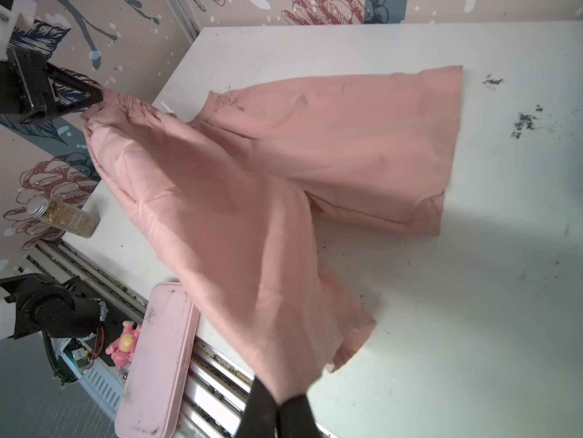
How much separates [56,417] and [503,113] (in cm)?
88.0

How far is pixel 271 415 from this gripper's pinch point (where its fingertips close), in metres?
0.031

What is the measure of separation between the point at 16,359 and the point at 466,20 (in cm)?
110.3

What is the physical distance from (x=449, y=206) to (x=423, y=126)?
13.7 centimetres

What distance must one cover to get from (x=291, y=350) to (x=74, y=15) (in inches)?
32.38

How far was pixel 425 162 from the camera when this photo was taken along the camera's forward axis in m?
0.404

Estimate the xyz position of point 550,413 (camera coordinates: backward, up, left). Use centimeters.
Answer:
(-27.7, -19.1, -27.0)

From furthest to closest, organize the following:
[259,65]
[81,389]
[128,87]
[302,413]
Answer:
[128,87]
[259,65]
[81,389]
[302,413]

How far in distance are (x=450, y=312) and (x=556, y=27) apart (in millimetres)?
501

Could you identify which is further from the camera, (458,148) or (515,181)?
(458,148)

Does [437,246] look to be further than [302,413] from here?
Yes

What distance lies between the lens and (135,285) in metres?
0.464

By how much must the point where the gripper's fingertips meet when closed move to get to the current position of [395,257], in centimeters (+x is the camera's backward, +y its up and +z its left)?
(-27.4, -0.3, -15.8)

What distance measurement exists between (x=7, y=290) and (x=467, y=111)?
74.9 cm

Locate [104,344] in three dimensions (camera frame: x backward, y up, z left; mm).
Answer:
(-420, -208, 334)

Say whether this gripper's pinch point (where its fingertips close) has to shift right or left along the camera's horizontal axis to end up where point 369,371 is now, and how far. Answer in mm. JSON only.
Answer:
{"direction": "right", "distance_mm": 107}

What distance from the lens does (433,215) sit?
374mm

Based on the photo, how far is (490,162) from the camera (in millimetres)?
387

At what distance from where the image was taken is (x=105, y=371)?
0.408 metres

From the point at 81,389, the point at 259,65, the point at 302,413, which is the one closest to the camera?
the point at 302,413

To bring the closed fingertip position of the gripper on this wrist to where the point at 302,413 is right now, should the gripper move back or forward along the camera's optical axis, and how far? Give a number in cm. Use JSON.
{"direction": "back", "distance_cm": 3.2}

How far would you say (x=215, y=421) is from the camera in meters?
0.351

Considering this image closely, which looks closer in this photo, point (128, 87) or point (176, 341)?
point (176, 341)

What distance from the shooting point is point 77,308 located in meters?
0.394

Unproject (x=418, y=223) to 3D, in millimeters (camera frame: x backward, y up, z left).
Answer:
(-376, -6, -187)

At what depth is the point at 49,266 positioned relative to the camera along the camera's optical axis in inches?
21.25

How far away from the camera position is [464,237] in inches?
14.07
